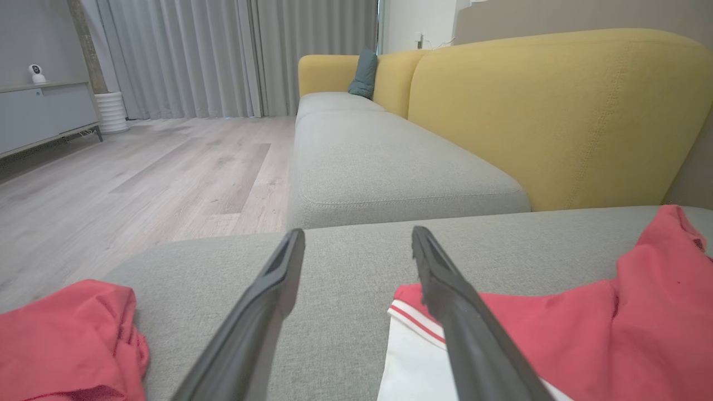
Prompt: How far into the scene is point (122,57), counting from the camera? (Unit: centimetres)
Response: 291 centimetres

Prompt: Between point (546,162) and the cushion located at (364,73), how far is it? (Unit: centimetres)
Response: 192 centimetres

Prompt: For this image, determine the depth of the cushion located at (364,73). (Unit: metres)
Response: 2.21 metres

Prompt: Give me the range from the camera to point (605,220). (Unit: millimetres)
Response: 413 millimetres

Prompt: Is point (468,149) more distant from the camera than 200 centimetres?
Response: no

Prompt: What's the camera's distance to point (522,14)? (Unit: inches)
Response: 42 inches

